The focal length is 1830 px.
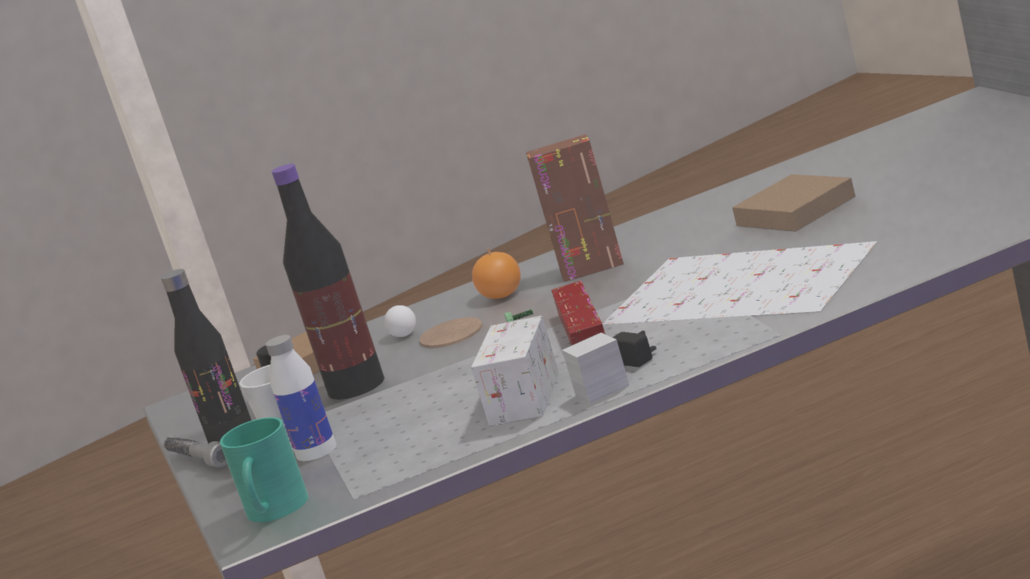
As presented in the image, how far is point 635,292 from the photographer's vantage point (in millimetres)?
2383

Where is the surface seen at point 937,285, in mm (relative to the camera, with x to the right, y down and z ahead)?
(497, -5, 2155)

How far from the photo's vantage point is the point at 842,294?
2.177m

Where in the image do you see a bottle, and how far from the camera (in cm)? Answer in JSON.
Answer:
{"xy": [203, 362], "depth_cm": 221.6}

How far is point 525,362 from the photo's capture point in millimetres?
2062

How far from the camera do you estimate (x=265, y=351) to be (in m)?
2.357

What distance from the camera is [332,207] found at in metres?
5.530

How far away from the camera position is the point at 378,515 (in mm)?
1988

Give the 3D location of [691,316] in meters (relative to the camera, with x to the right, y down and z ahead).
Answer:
(0.217, 0.033, 2.246)

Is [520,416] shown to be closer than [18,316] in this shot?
Yes

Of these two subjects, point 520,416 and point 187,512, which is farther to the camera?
point 187,512

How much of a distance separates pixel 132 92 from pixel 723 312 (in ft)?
4.761

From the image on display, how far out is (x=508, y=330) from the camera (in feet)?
7.062

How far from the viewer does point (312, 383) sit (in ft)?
7.029

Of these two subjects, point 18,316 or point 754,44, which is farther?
point 754,44

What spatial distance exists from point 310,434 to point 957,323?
8.208 feet

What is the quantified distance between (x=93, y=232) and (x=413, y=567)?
1735mm

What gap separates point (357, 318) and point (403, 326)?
16.3 cm

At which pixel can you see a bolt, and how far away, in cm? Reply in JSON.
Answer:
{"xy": [517, 316], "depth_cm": 239.3}
